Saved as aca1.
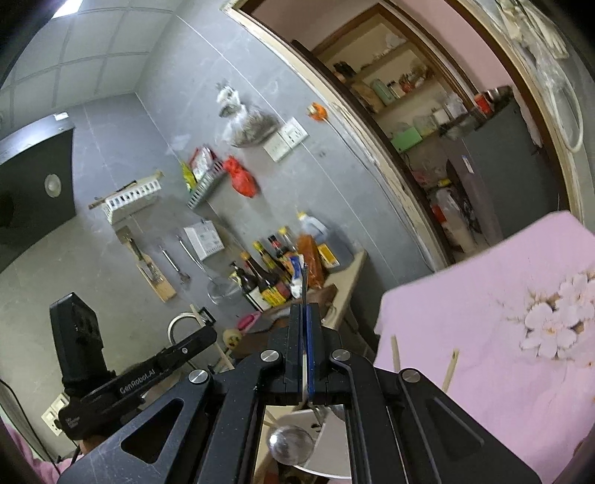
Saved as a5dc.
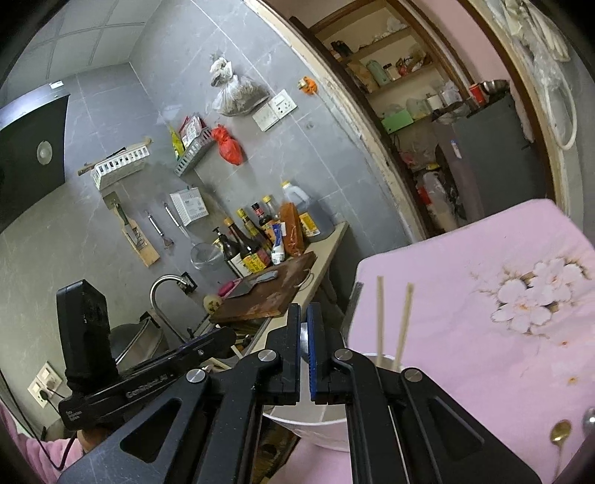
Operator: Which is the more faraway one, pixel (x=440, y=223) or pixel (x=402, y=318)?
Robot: pixel (x=440, y=223)
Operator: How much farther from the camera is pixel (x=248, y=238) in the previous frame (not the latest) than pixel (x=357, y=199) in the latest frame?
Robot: 0.263 m
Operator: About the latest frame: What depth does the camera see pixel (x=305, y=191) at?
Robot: 0.867 m
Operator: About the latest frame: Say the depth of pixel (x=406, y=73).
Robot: 1.292 m
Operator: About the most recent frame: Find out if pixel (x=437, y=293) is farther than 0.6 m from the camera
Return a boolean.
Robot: false
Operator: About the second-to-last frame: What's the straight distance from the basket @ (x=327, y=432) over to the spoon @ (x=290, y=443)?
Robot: 0.042 m
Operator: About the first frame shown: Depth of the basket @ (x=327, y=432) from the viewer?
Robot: 0.178 m
